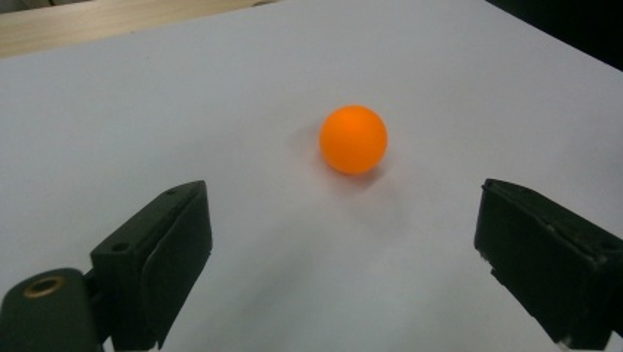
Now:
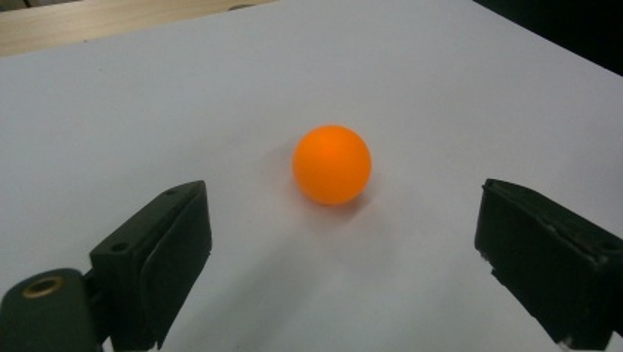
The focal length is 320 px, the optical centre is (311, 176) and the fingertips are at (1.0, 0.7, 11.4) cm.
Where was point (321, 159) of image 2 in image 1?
[345, 133]
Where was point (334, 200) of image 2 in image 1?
[355, 169]
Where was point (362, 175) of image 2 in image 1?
[380, 148]
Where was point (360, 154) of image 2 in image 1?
[378, 131]
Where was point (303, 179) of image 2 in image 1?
[328, 151]
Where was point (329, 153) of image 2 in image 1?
[352, 129]
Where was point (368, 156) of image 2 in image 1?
[385, 132]
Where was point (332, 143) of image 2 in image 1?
[355, 120]
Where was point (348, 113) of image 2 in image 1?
[365, 99]
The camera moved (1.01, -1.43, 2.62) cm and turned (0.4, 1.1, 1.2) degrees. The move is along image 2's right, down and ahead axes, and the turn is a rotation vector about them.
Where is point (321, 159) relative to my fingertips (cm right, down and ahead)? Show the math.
Match in image 1: (345, 133)
Lens distortion: small
Corrected for the turn = (345, 133) rotated by (-0.4, -1.1, -1.2) degrees = (338, 135)
Parallax in y = 135 − 159 = -24 px
Pixels from centre = 135 − 176 = -41 px
Depth = (focal length × move down − pixels from centre × move ahead) ÷ parallax = (320 × (-1.43) − (-41) × 2.62) ÷ (-24) = (-457.6 − (-107.42)) ÷ (-24) = -350.18 ÷ (-24) = 14.6 cm
Right of the camera = (x − centre x) × depth ÷ focal length = (321 − 311) × 14.6 ÷ 320 = 0.5 cm
Down from the camera = (y − centre y) × depth ÷ focal length = (159 − 176) × 14.6 ÷ 320 = -0.8 cm
Offset = (right, down, depth) − fingertips = (0.5, -0.8, 14.6) − (1.0, 0.7, 11.4) = (-0.5, -1.5, 3.2) cm
If I closed now, would that point be between the fingertips? no
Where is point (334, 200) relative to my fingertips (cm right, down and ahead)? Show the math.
Match in image 1: (355, 169)
Lens distortion: small
Corrected for the turn = (355, 169) rotated by (-0.4, -1.1, -1.2) degrees = (349, 170)
Parallax in y = 170 − 200 = -30 px
Pixels from centre = 170 − 176 = -6 px
Depth = (focal length × move down − pixels from centre × move ahead) ÷ parallax = (320 × (-1.43) − (-6) × 2.62) ÷ (-30) = (-457.6 − (-15.72)) ÷ (-30) = -441.88 ÷ (-30) = 14.7 cm
Right of the camera = (x − centre x) × depth ÷ focal length = (334 − 311) × 14.7 ÷ 320 = 1.1 cm
Down from the camera = (y − centre y) × depth ÷ focal length = (200 − 176) × 14.7 ÷ 320 = 1.1 cm
Offset = (right, down, depth) − fingertips = (1.1, 1.1, 14.7) − (1.0, 0.7, 11.4) = (0.1, 0.4, 3.3) cm
If I closed now, would that point be between the fingertips? no
